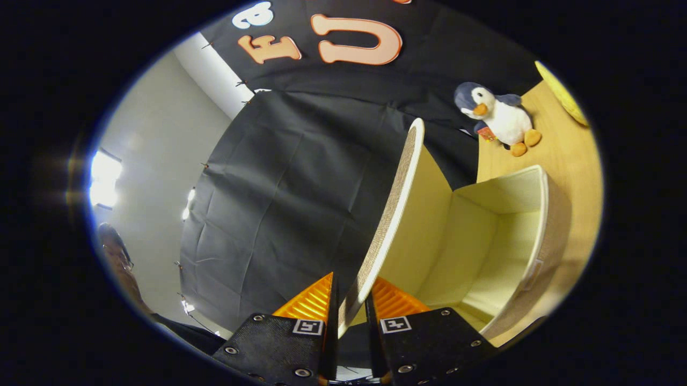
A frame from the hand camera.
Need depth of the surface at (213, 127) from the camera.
The camera is 1960 millimetres from the surface at (213, 127).
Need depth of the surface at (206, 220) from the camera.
The camera is 768 millimetres from the surface at (206, 220).
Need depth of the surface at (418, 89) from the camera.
The camera is 558 millimetres from the surface at (418, 89).
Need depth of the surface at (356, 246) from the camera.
The camera is 714 millimetres from the surface at (356, 246).
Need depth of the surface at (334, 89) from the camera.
The camera is 742 millimetres from the surface at (334, 89).
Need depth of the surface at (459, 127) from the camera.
The camera is 640 millimetres from the surface at (459, 127).
